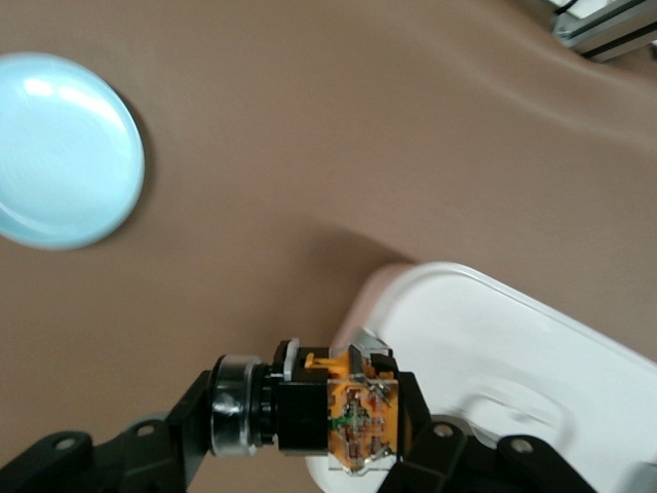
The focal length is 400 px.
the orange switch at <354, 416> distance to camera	12.6 cm.
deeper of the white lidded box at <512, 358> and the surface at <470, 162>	The surface at <470, 162>.
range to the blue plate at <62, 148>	40.7 cm.
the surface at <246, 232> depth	45.4 cm.
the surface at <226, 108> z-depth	43.1 cm.
